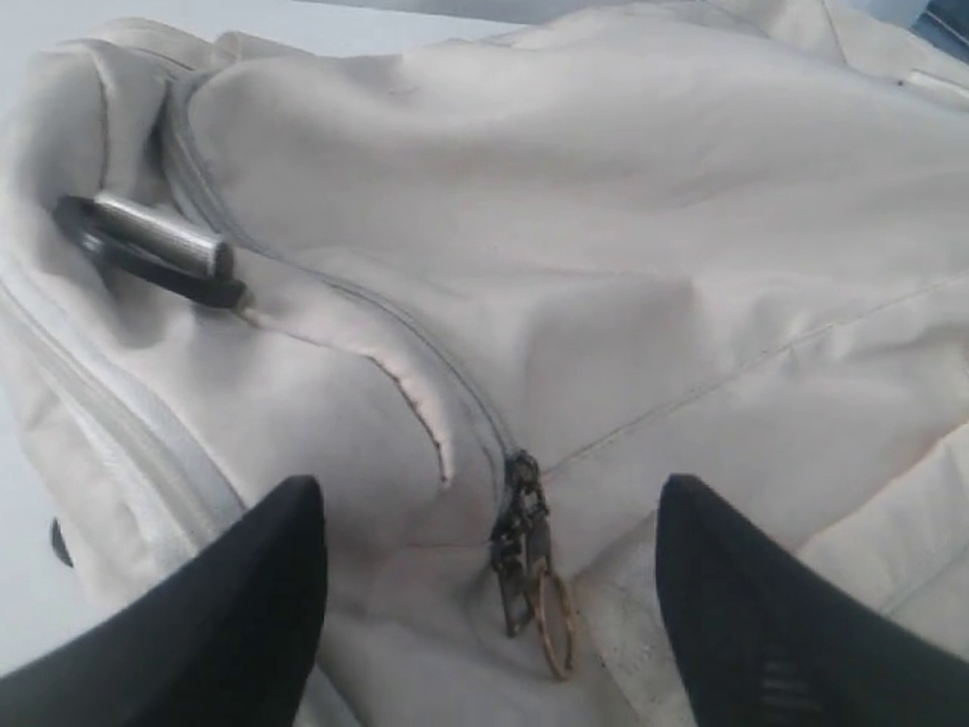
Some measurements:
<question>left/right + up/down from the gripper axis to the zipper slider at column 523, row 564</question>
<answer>10 millimetres right, then 64 millimetres down</answer>
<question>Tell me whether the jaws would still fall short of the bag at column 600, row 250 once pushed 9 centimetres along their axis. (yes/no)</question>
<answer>Yes</answer>
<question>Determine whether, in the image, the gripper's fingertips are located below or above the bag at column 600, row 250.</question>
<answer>Below</answer>
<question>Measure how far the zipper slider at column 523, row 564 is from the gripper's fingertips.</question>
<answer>Approximately 98 millimetres</answer>
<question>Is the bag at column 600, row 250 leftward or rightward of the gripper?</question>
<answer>Right</answer>
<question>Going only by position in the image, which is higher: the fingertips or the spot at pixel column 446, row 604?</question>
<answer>The fingertips</answer>
